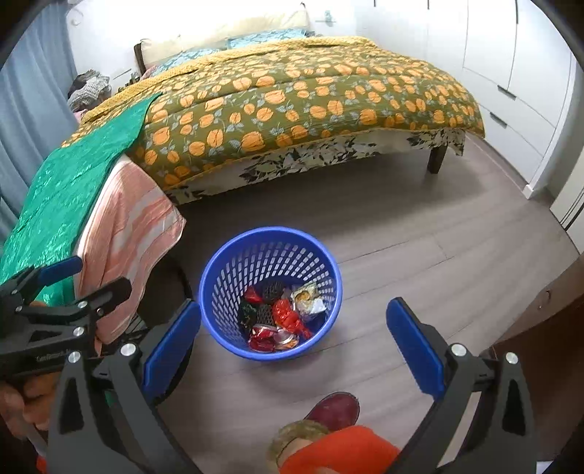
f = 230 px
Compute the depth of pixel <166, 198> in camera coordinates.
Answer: That's 50.5 cm.
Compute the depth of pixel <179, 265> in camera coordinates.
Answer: That's 70.9 cm.
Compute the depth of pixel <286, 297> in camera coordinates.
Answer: That's 54.1 cm.
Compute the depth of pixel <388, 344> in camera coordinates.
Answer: That's 51.8 cm.
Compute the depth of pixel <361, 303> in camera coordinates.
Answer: That's 59.2 cm.
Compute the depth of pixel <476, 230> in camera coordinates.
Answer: That's 68.4 cm.
